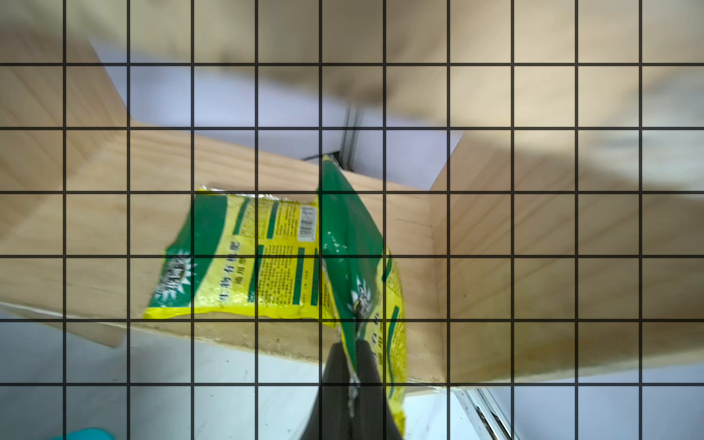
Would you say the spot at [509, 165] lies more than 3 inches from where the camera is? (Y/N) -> Y
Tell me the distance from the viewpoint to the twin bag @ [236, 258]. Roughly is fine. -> 8 inches
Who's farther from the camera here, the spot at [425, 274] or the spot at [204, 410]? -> the spot at [204, 410]
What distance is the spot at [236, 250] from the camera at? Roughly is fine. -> 8 inches
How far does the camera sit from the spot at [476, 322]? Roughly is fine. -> 7 inches
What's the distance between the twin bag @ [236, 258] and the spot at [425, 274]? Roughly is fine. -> 7 inches
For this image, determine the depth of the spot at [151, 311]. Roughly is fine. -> 7 inches
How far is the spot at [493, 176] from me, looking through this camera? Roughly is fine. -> 7 inches
